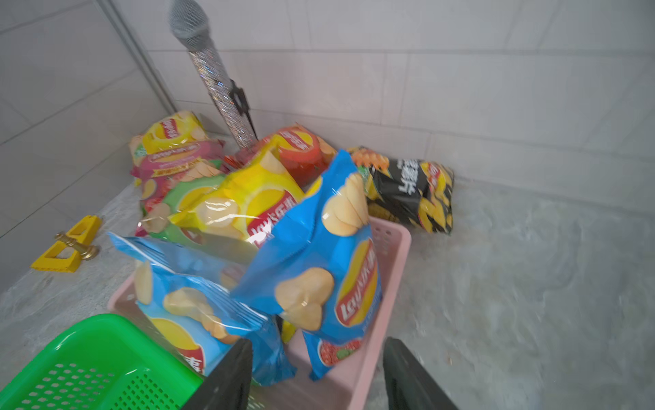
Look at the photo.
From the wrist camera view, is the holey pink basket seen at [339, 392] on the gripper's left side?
no
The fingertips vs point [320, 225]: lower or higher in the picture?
lower
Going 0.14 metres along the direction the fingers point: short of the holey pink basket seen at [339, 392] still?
no
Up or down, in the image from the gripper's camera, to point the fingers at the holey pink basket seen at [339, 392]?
down
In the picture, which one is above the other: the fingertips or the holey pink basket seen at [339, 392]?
the fingertips
